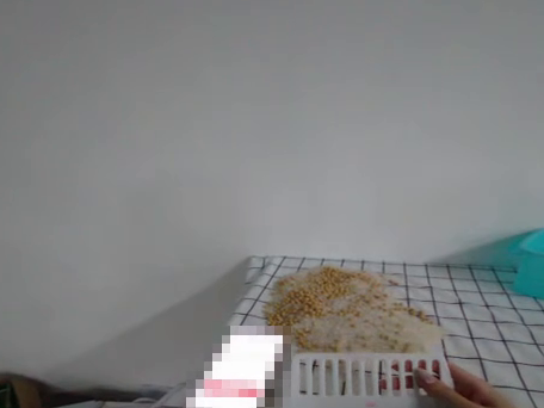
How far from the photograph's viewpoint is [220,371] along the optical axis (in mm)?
390

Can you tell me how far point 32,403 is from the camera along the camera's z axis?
1.027m

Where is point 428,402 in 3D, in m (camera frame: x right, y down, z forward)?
(0.137, 0.227, 0.279)

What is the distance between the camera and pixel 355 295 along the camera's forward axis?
517mm

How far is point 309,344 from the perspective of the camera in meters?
0.422

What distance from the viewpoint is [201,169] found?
32.97 inches

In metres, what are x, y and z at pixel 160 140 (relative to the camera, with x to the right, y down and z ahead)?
(-0.226, -0.162, 0.862)

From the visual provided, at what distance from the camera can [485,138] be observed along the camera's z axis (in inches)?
26.28

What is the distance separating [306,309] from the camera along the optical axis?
19.22 inches

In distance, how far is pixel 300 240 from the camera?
0.764 m

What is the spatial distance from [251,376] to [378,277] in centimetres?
32.2

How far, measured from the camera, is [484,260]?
64.4cm

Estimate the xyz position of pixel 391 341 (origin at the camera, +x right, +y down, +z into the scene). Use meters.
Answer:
(0.147, 0.220, 0.416)
